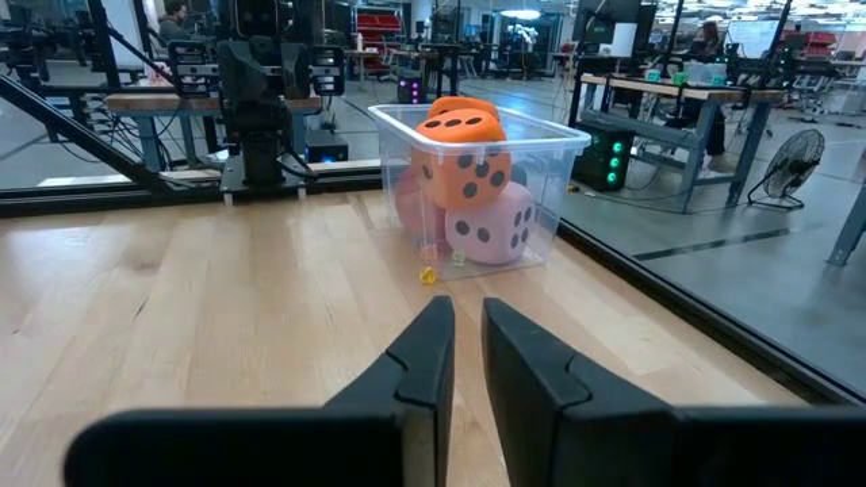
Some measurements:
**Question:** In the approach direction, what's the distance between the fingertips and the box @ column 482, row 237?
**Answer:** approximately 34.6 cm

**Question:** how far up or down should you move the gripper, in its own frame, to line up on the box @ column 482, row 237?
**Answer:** down by 10.5 cm

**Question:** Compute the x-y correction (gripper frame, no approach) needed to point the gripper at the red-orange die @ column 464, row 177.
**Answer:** right by 2.0 cm / down by 3.4 cm

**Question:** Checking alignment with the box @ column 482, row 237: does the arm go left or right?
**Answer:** right

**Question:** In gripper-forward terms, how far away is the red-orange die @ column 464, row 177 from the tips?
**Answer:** approximately 31.5 cm

